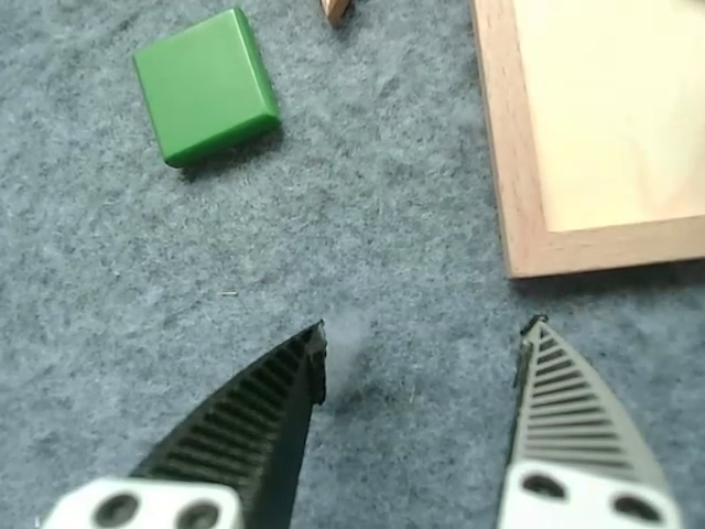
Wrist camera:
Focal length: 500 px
**Question:** Teleop here, how wide is the green square so I can set the jaws?
**Answer:** 3.5 centimeters

**Question:** How far does the green square lie from the point of view of this shot?
**Answer:** 14.0 centimeters

